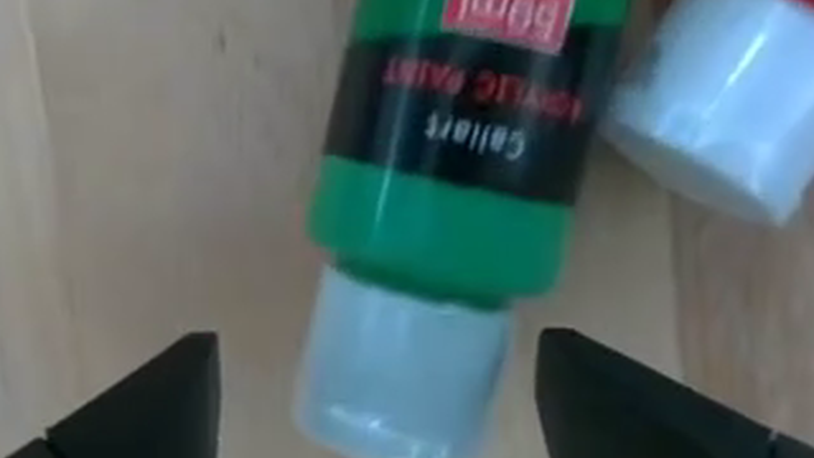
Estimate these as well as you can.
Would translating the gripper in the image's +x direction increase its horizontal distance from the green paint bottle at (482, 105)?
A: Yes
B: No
B
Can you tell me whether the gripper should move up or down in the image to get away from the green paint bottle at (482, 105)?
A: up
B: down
B
